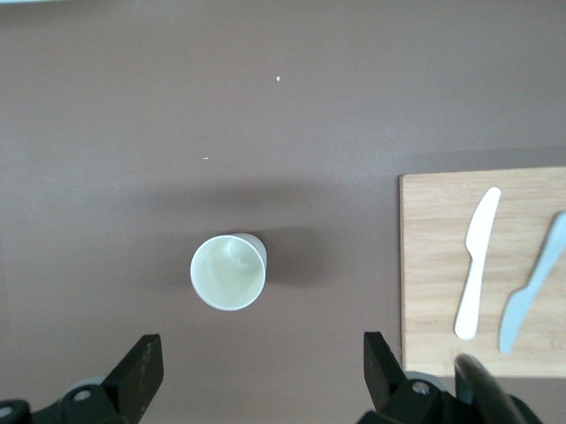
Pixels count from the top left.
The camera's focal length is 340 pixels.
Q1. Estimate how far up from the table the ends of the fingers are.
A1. 9.8 in

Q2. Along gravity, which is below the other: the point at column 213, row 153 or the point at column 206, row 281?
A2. the point at column 213, row 153

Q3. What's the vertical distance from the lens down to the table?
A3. 15.9 in

